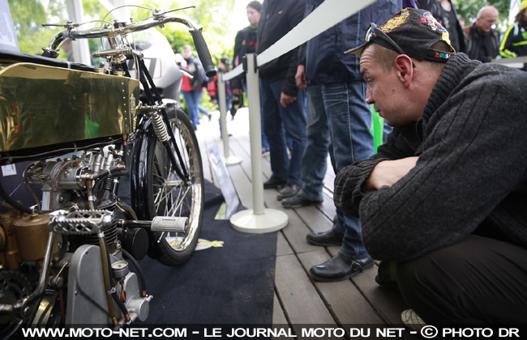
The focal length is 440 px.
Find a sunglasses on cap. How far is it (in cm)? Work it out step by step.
Position in the image: (383, 38)
Opposite edges: (368, 29), (414, 64)
Apparent size = sqrt((414 - 368)^2 + (64 - 29)^2) = 58 px
Real size: about 13.7 cm
Depth = focal length * real size / apparent size = 440 * 13.7 / 58 = 103.9 cm
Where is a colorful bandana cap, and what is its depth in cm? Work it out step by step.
Position in the image: (409, 36)
Opposite edges: (347, 50), (449, 37)
Apparent size = sqrt((449 - 347)^2 + (50 - 37)^2) = 103 px
Real size: about 23.5 cm
Depth = focal length * real size / apparent size = 440 * 23.5 / 103 = 100.4 cm
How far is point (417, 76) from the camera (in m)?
1.020
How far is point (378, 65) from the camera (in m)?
1.059
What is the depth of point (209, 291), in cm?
147.2
